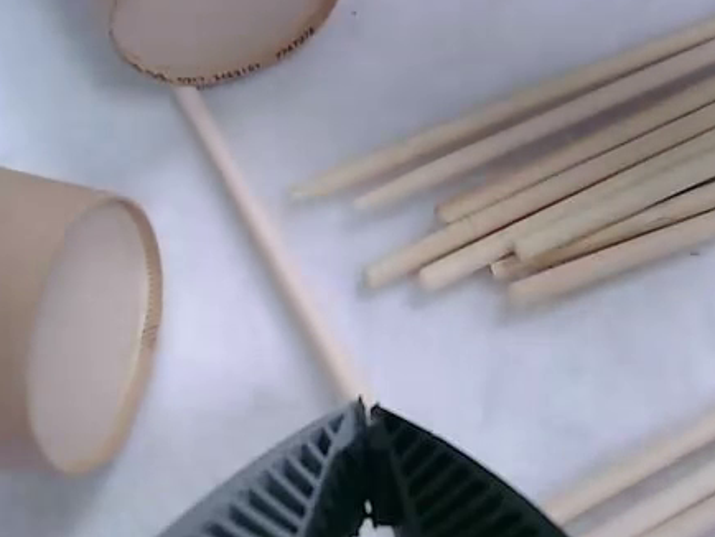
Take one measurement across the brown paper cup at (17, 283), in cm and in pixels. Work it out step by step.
Actual size ≈ 5.0 cm
Edges: (9, 467), (23, 174)
Size in pixels = √((23 − 9)² + (467 − 174)²) = 293 px
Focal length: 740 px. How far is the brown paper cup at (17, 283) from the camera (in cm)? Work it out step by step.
Depth = focal length × actual size / size in pixels = 740 × 5.0 / 293 = 12.6 cm
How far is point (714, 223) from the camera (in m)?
0.157
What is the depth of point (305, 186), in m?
0.175
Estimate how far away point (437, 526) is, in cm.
9.6
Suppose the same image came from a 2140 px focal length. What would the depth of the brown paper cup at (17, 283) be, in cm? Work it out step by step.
Depth = focal length × actual size / size in pixels = 2140 × 5.0 / 293 = 36.5 cm
